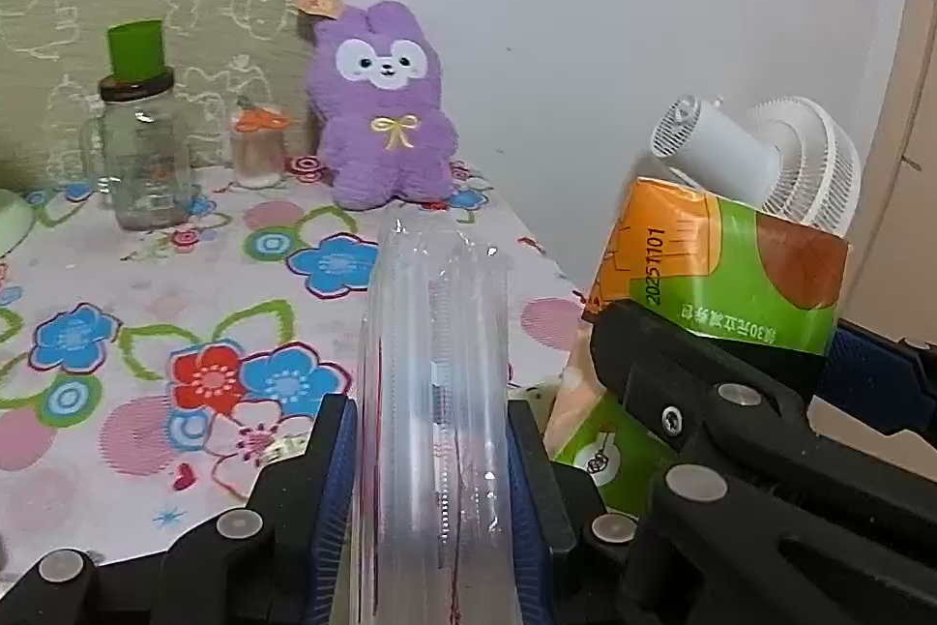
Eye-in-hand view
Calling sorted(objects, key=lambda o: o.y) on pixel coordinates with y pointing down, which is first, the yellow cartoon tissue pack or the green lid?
The green lid

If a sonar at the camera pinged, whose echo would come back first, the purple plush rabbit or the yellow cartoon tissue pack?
The yellow cartoon tissue pack

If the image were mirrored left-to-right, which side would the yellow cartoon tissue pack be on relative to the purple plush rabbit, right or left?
Left

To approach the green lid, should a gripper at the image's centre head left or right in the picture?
Left

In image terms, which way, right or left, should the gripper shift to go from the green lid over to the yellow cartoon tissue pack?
Right

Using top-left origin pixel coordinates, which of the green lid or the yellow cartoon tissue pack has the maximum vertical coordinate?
The yellow cartoon tissue pack

